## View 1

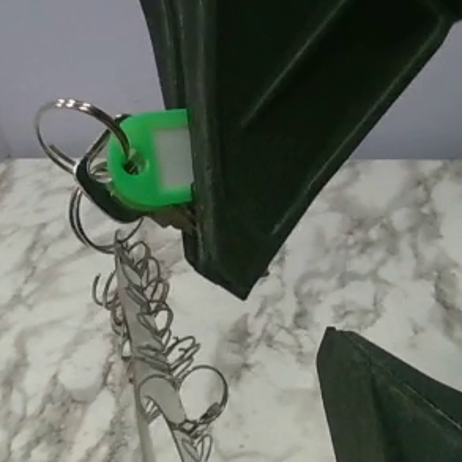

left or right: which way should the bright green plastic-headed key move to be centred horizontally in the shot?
right
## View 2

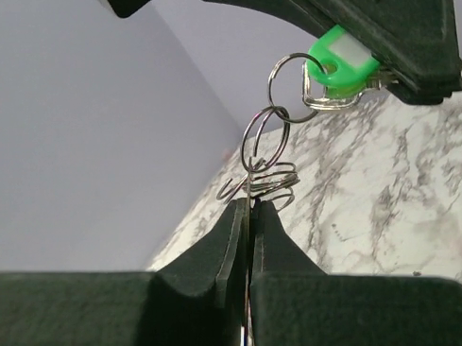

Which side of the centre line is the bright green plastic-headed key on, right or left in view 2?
right
